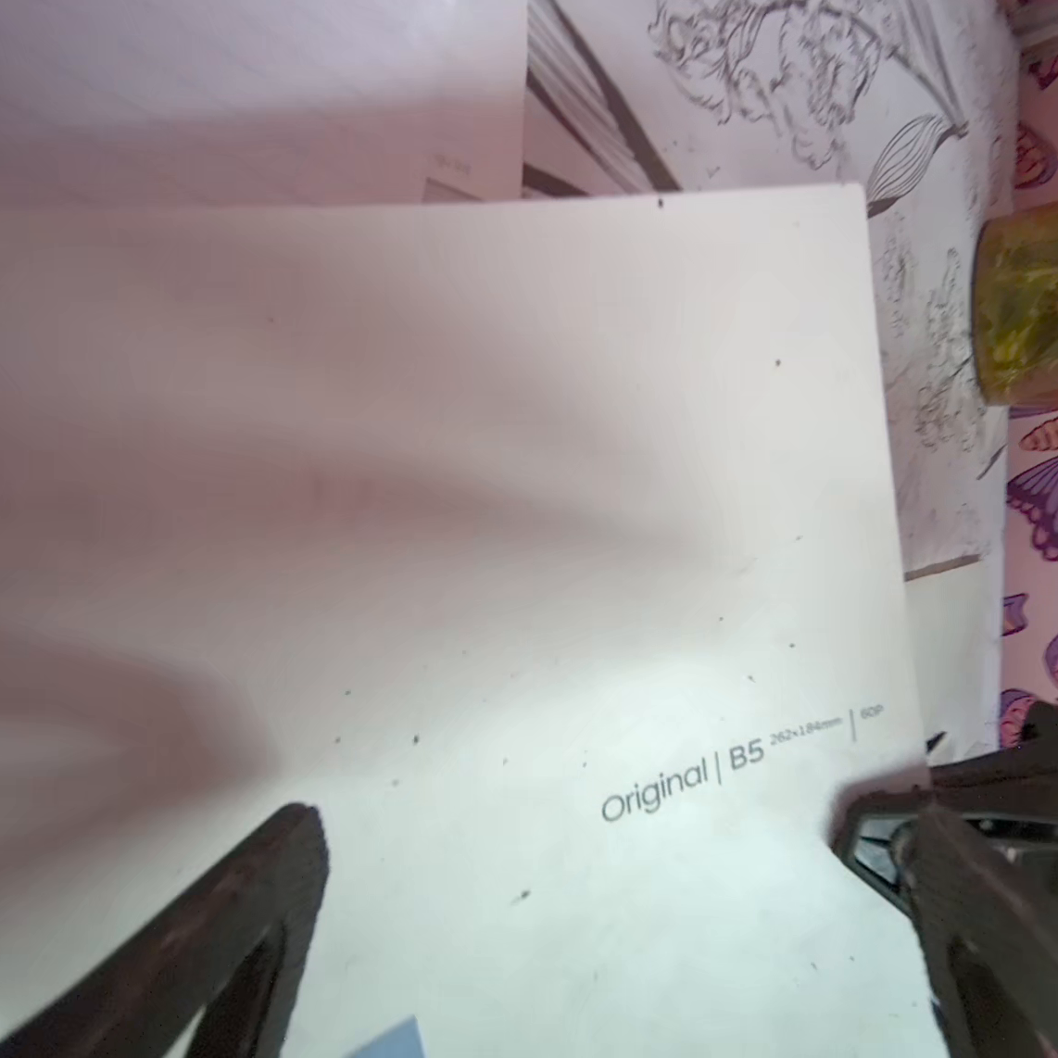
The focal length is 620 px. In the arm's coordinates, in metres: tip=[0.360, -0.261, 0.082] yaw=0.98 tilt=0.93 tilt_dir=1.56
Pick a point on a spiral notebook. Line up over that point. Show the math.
Spiral notebook: at (388, 515)
Going straight down, the gripper lands at: (475, 768)
Gap right in the image ≈ -0.014 m
Gap up in the image ≈ 0.046 m
Image right, in the arm's axes = (cos(yaw), sin(yaw)) = (cos(0.98), sin(0.98)) = (0.557, 0.830)
Image up, in the arm's axes = (-sin(yaw), cos(yaw)) = (-0.830, 0.557)
Move = gap right × image right + gap up × image up = -0.014 × (0.557, 0.830) + 0.046 × (-0.830, 0.557) = (-0.046, 0.014) m
Goal = tip + move = (0.360, -0.261) + (-0.046, 0.014) = (0.314, -0.247) m
Distance to move = √((-0.046)² + 0.014²) = 0.048 m
Lined up to begin with (within 0.02 m)? 0.048 ≥ 0.02, so no
